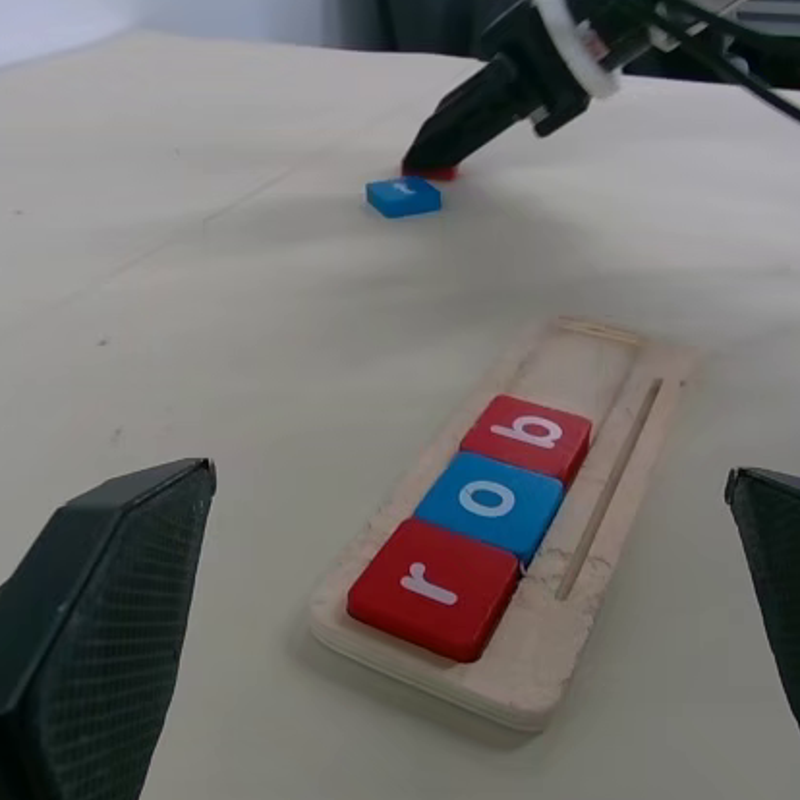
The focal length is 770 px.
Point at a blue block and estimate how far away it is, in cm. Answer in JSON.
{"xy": [489, 501], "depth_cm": 20.5}
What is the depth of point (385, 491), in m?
0.232
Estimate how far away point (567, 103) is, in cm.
35.4
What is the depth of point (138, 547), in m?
0.075
